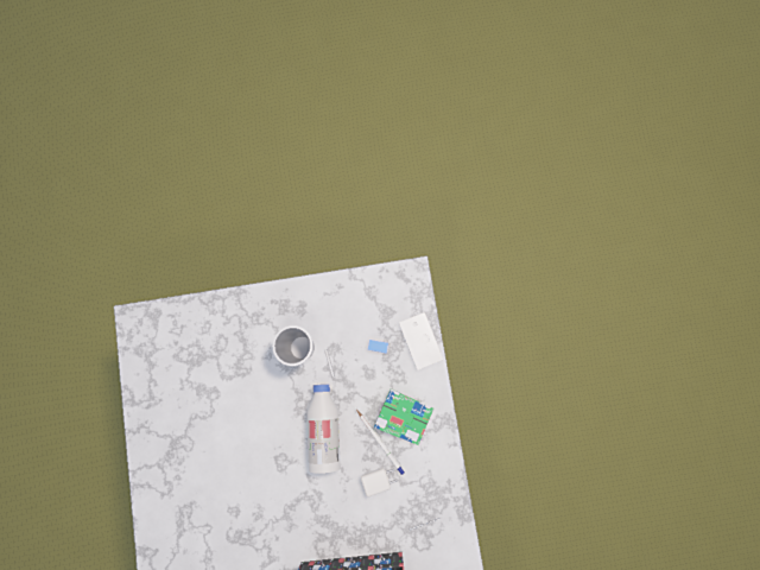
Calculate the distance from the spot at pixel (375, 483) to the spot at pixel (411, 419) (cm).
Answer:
12.8cm
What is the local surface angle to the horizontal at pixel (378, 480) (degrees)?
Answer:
1°
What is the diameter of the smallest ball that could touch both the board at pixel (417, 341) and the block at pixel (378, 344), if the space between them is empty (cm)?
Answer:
3.2cm
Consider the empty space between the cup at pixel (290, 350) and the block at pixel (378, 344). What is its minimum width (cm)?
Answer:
9.8cm
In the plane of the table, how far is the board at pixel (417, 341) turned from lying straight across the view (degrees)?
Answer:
69°
